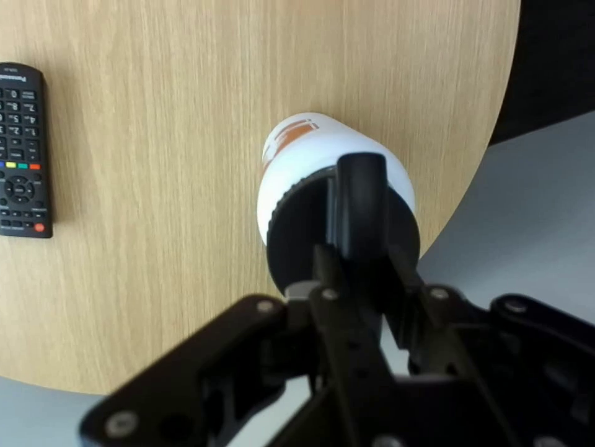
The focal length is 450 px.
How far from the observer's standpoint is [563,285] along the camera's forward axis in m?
0.54

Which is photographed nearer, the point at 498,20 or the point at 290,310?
the point at 290,310

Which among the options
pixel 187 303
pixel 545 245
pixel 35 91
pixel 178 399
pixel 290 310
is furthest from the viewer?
pixel 545 245

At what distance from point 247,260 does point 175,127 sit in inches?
5.90

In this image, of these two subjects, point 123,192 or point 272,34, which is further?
point 123,192

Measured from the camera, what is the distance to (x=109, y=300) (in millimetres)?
471

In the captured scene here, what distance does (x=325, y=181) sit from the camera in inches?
7.81

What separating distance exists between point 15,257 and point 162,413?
1.488 feet

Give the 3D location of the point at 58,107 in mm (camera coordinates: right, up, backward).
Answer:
(-223, 108, -413)

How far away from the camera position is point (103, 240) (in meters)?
0.45

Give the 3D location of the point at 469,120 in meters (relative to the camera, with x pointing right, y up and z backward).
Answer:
(0.163, 0.099, -0.444)

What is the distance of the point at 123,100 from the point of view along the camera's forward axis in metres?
0.41

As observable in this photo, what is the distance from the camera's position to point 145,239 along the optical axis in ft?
1.49

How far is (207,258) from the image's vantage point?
1.524ft

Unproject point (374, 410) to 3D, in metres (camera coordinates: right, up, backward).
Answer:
(0.013, -0.031, -0.077)

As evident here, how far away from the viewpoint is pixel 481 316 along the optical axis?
0.404 feet

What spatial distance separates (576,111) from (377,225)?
1287mm

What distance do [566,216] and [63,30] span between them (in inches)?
27.23

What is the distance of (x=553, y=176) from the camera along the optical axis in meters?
0.85

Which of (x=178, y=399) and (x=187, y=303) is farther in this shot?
(x=187, y=303)

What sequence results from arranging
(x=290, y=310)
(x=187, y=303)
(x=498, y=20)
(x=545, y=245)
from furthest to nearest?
(x=545, y=245)
(x=187, y=303)
(x=498, y=20)
(x=290, y=310)

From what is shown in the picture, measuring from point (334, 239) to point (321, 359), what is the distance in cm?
7.1

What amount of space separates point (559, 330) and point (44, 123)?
42.8 cm
